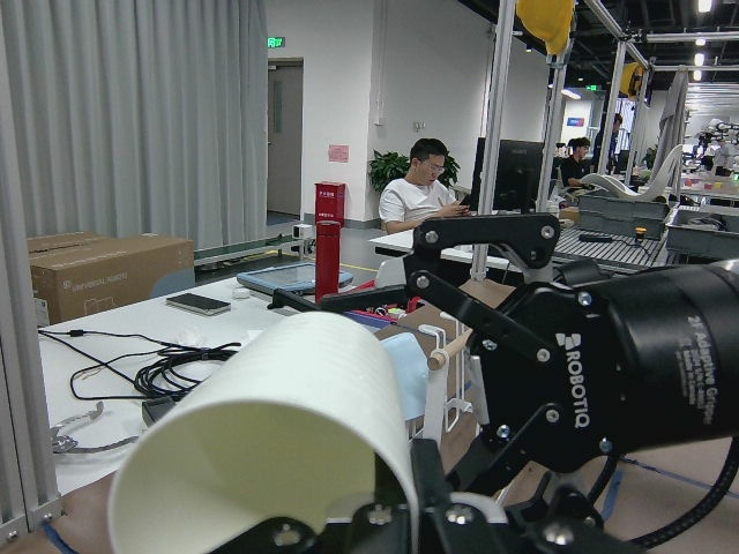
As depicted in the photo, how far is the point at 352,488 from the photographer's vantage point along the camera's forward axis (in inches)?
7.54

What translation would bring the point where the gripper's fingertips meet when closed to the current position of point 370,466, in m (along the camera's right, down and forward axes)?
(-0.013, 0.009, 0.029)

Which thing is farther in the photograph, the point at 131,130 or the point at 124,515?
the point at 131,130

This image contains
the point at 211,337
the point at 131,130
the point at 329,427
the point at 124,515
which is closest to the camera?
the point at 124,515

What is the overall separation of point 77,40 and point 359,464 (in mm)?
3939

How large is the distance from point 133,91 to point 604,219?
10.351 ft

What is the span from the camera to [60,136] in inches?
130.46

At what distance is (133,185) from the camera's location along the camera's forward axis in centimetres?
378.4

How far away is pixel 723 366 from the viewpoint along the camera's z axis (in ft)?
0.65

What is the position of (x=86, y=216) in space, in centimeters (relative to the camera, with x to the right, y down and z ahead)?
(-189.3, -41.7, 353.8)

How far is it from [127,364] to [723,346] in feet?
3.40

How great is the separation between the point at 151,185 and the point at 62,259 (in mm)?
1305

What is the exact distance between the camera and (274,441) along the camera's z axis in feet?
0.62

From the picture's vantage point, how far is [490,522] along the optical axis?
0.12m

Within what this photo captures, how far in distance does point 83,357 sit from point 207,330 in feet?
0.84

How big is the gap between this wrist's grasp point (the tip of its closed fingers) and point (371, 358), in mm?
36

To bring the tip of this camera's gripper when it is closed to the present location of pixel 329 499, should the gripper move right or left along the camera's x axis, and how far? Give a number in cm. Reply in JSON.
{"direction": "left", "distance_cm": 2.7}

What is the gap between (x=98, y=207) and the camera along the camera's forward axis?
359.8cm

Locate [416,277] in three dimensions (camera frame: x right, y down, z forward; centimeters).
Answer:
(1.8, -0.1, 22.0)

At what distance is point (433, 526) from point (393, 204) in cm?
284.4

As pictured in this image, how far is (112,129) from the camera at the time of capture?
3.59 m

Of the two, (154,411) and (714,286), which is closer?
(714,286)

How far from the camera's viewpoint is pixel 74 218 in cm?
347.3

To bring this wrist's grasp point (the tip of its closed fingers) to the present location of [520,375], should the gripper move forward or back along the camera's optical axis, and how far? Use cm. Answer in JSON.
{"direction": "forward", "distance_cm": 6.5}

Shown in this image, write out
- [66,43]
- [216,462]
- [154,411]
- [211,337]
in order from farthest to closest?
[66,43]
[211,337]
[154,411]
[216,462]

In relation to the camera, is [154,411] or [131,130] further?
[131,130]

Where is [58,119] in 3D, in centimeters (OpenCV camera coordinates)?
(-193.1, -98.5, 328.5)
